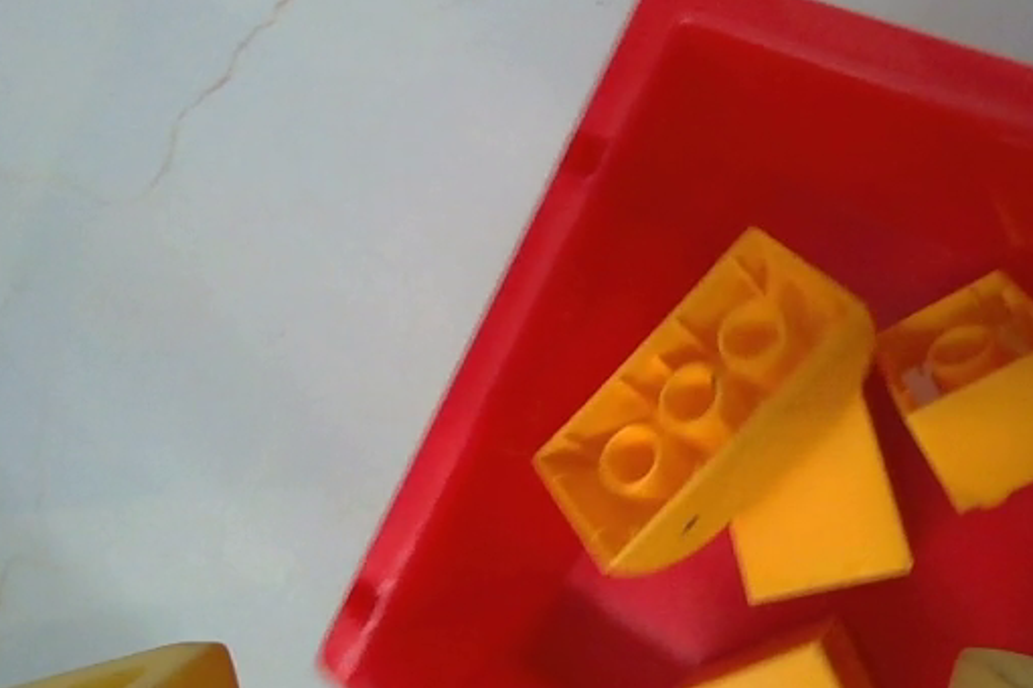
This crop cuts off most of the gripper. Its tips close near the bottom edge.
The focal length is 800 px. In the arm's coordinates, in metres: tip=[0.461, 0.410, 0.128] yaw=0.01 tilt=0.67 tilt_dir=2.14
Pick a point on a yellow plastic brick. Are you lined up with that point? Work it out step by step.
Yellow plastic brick: at (987, 381)
Spot straight below the gripper: (731, 598)
Error right in the picture ≈ 0.048 m
Error up in the picture ≈ 0.043 m
Picture right, in the arm's axes = (cos(yaw), sin(yaw)) = (cos(0.01), sin(0.01)) = (1.000, 0.010)
Picture up, in the arm's axes = (-sin(yaw), cos(yaw)) = (-0.010, 1.000)
Move = error right × picture right + error up × picture up = 0.048 × (1.000, 0.010) + 0.043 × (-0.010, 1.000) = (0.048, 0.043) m
Goal = tip + move = (0.461, 0.410) + (0.048, 0.043) = (0.509, 0.453) m
Distance to move = √(0.048² + 0.043²) = 0.064 m
Lined up (within 0.02 m)? 0.064 ≥ 0.02, so no
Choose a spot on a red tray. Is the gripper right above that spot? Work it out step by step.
Red tray: at (916, 162)
Spot straight below the gripper: (731, 598)
Error right in the picture ≈ 0.037 m
Error up in the picture ≈ 0.077 m
Picture right, in the arm's axes = (cos(yaw), sin(yaw)) = (cos(0.01), sin(0.01)) = (1.000, 0.010)
Picture up, in the arm's axes = (-sin(yaw), cos(yaw)) = (-0.010, 1.000)
Move = error right × picture right + error up × picture up = 0.037 × (1.000, 0.010) + 0.077 × (-0.010, 1.000) = (0.036, 0.077) m
Goal = tip + move = (0.461, 0.410) + (0.036, 0.077) = (0.497, 0.487) m
Distance to move = √(0.036² + 0.077²) = 0.085 m
Lined up (within 0.02 m)? 0.085 ≥ 0.02, so no
